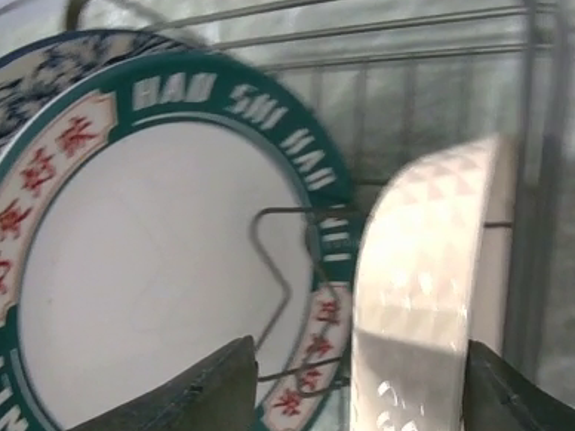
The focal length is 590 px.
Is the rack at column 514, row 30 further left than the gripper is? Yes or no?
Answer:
no
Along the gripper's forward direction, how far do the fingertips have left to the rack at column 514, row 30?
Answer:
7.3 in
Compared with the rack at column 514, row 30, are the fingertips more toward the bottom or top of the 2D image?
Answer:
bottom
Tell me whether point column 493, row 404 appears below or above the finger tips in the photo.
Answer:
below
